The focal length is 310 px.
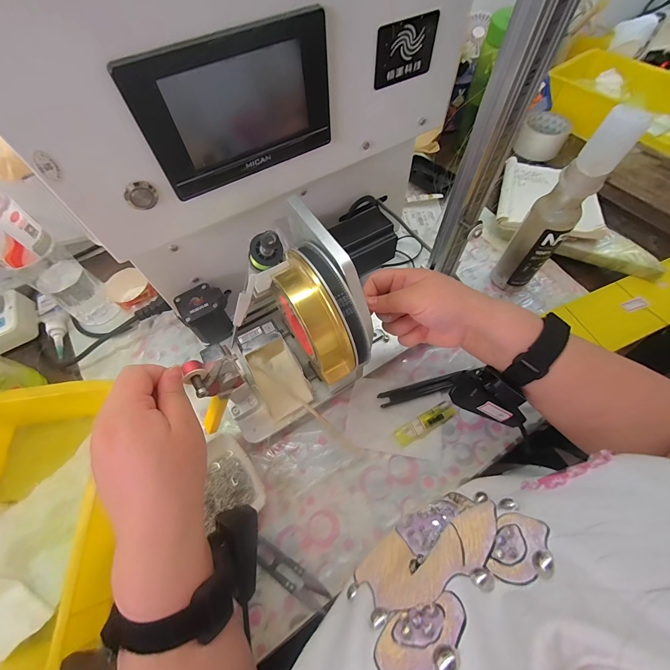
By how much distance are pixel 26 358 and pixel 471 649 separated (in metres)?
0.580

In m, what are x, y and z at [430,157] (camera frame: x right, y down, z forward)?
(0.188, -0.350, 0.613)

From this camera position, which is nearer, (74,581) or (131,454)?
(131,454)

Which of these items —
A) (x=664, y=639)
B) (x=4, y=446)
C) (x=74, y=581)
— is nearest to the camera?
(x=664, y=639)

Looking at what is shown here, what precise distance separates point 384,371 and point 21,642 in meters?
0.423

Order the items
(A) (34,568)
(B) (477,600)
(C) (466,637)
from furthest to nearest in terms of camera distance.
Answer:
1. (A) (34,568)
2. (B) (477,600)
3. (C) (466,637)

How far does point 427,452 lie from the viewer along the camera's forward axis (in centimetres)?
35.8

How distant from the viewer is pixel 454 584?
0.196 metres

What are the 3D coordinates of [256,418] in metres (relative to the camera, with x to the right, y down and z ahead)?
(-0.091, 0.097, 0.363)

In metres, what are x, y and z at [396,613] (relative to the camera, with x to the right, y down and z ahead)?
(0.040, 0.179, 0.200)

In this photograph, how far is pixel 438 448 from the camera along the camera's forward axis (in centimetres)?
35.8

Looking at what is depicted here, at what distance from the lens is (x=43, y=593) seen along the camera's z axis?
30.5 centimetres

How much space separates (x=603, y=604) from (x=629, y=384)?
0.167 metres

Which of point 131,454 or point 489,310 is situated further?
point 489,310

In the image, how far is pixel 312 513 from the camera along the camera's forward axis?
0.336 meters

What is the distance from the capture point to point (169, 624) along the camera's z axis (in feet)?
0.632

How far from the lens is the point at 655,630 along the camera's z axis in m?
0.136

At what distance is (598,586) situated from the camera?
0.158 m

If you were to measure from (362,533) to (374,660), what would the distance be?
15.0 centimetres

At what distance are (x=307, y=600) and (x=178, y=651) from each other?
141 millimetres

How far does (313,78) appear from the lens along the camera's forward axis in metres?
0.225

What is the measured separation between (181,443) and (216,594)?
0.371ft

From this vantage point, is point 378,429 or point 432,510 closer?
point 432,510
